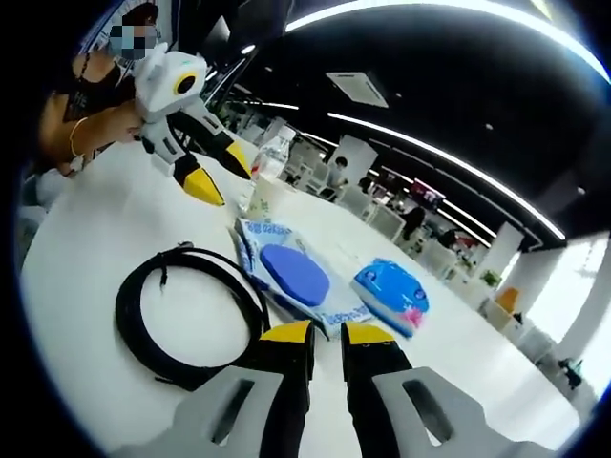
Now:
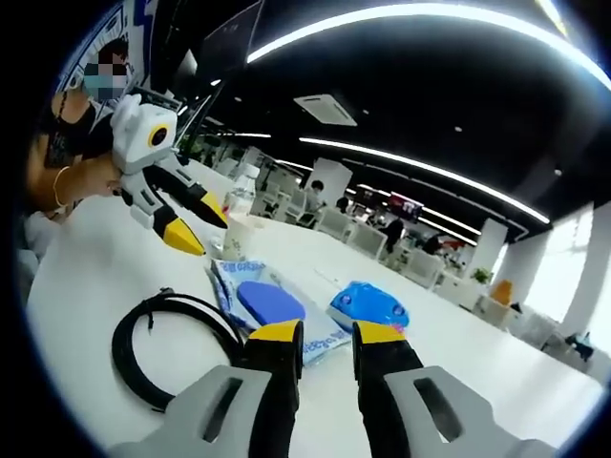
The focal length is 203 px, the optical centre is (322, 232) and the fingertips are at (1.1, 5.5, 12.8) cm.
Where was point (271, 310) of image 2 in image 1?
[295, 277]
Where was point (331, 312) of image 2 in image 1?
[355, 286]
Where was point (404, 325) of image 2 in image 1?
[423, 311]
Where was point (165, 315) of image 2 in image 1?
[181, 270]
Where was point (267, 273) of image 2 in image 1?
[293, 238]
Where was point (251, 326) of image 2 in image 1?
[274, 291]
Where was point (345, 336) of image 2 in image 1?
[367, 312]
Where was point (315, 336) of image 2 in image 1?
[340, 308]
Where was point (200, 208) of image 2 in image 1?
[225, 158]
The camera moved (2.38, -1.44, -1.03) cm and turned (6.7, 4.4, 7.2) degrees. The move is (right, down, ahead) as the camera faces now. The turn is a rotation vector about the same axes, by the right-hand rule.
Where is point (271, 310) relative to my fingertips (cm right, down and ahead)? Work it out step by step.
Match in image 1: (295, 277)
Lens distortion: too large to triangulate
Depth by eye ≈ 24.2 cm
Right of the camera ≈ -6.5 cm
Down from the camera ≈ 10.1 cm
From the fingertips = (right, down, depth) − fingertips = (-6.5, 10.1, 24.2) − (1.1, 5.5, 12.8) = (-7.6, 4.6, 11.4) cm
If I closed now, would that point be between the fingertips? no
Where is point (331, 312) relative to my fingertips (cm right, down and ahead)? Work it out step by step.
Match in image 1: (355, 286)
Lens distortion: small
Corrected for the turn = (355, 286) rotated by (-6.7, -4.4, -7.2) degrees = (348, 308)
Parallax in x = 348 − 331 = 17 px
Pixels from centre = 348 − 322 = 26 px
Depth = (focal length × move right − pixels from centre × move ahead) / parallax = (203 × 2.38 − 26 × (-1.03)) / 17 = (483.14 − (-26.78)) / 17 = 509.92 / 17 = 30.0 cm
Right of the camera ≈ 1.5 cm
Down from the camera ≈ 12.5 cm
From the fingertips = (right, down, depth) − fingertips = (1.5, 12.5, 30.0) − (1.1, 5.5, 12.8) = (0.4, 7.0, 17.2) cm
If I closed now, would that point be between the fingertips? no
